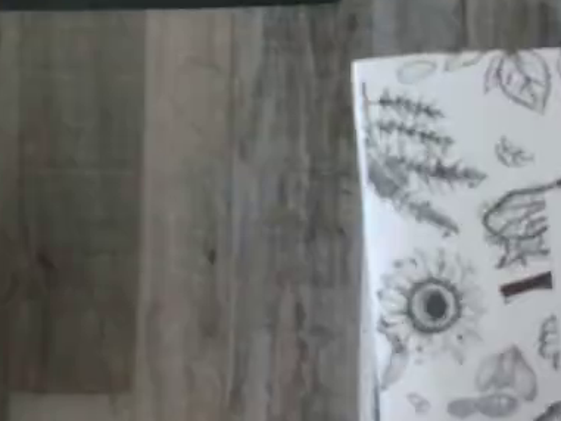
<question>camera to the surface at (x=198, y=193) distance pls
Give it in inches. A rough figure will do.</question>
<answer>18 in</answer>
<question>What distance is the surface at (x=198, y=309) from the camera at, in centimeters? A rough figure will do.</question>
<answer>46 cm</answer>
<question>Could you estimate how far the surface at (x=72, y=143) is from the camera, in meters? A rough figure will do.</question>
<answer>0.47 m</answer>
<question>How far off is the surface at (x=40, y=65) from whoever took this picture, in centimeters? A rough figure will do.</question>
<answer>47 cm</answer>
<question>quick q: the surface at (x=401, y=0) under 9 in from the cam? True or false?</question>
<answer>false</answer>
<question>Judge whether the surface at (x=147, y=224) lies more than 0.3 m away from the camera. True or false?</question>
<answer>true</answer>
